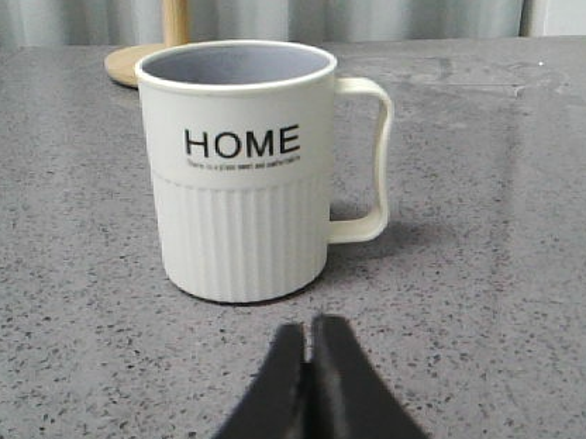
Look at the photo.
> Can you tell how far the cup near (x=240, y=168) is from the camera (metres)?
The camera is 0.27 meters from the cup near (x=240, y=168).
